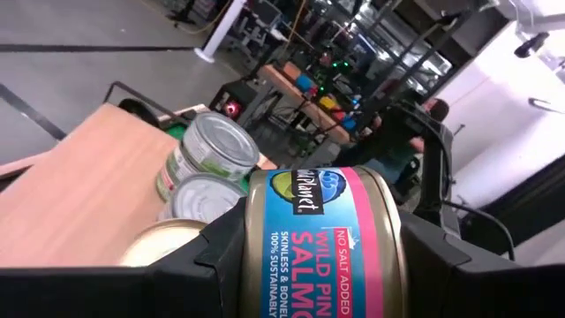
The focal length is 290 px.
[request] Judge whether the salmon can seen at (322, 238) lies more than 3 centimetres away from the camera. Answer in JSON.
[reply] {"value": true}
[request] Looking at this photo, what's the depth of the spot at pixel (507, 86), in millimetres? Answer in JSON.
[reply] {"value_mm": 3115}
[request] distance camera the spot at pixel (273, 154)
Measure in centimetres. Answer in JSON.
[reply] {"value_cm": 239.8}
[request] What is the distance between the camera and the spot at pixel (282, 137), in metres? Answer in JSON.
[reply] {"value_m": 2.721}
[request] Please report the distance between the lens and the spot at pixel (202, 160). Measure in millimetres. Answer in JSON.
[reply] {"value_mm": 301}
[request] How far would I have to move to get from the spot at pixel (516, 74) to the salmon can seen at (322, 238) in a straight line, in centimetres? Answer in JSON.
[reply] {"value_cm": 400.6}
